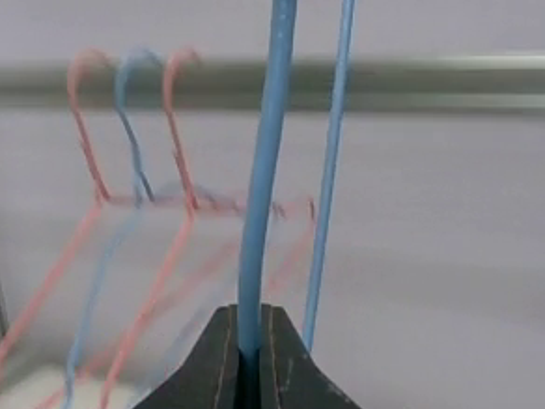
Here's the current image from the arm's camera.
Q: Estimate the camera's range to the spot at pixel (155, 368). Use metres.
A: That's 1.041m.
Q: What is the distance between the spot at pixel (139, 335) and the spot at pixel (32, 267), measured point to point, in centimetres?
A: It comes to 20.8cm.
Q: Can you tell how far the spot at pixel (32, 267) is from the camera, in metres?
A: 1.097m, roughly.
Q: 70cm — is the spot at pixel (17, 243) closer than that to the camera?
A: no
